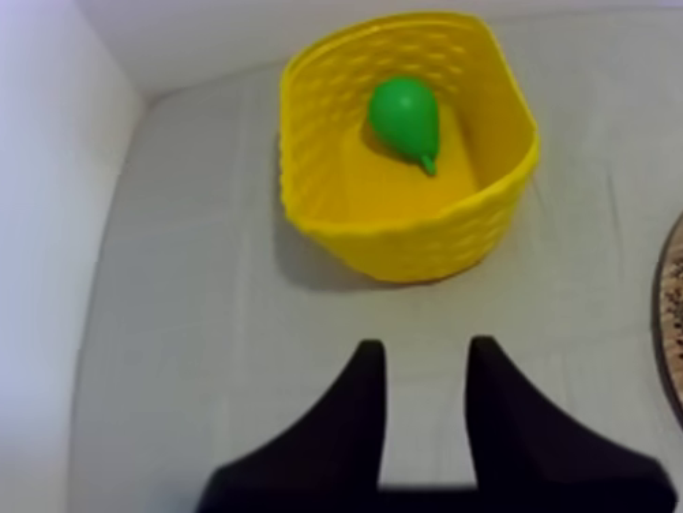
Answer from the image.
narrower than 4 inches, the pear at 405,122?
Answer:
yes
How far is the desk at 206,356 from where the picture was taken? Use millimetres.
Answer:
about 454 millimetres
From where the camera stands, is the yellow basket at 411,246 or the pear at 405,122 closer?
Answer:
the yellow basket
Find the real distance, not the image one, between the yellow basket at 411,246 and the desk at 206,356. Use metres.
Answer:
about 0.228 metres
